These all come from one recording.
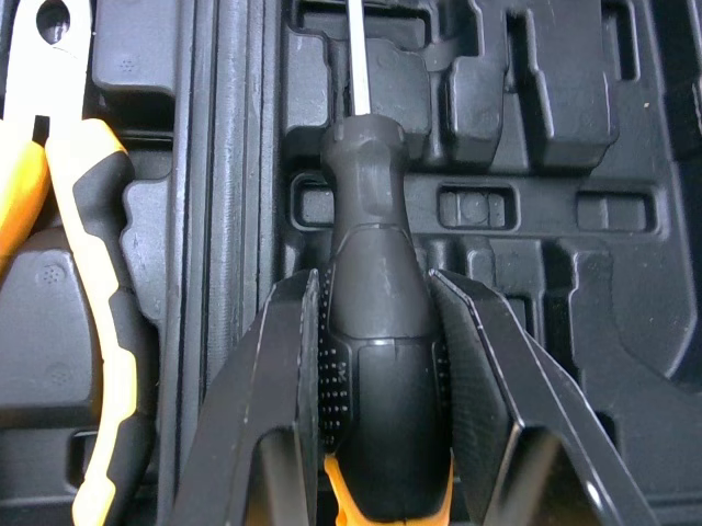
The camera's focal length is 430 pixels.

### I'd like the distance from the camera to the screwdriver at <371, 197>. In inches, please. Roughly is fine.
Roughly 3 inches

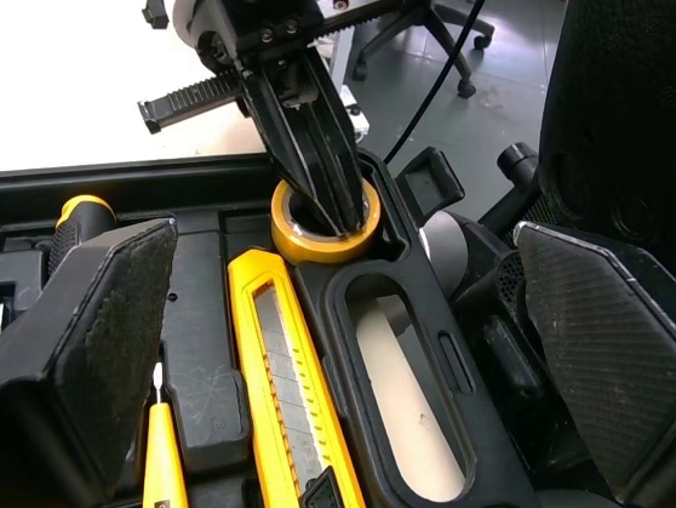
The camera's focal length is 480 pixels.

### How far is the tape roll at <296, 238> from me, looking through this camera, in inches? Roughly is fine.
Roughly 8 inches

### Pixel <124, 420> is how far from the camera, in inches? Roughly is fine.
Roughly 3 inches

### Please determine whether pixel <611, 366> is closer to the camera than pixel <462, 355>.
Yes

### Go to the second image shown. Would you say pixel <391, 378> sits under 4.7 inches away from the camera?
No

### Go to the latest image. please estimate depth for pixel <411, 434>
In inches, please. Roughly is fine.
Roughly 7 inches

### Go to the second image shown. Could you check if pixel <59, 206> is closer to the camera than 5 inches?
No

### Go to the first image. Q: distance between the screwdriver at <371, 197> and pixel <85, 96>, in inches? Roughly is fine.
Roughly 3 inches

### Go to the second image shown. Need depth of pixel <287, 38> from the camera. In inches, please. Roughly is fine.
Roughly 8 inches

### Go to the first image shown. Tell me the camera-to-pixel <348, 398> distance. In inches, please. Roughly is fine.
Roughly 3 inches

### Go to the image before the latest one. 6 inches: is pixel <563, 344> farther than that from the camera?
No

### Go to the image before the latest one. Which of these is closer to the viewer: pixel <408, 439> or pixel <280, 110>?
Pixel <408, 439>

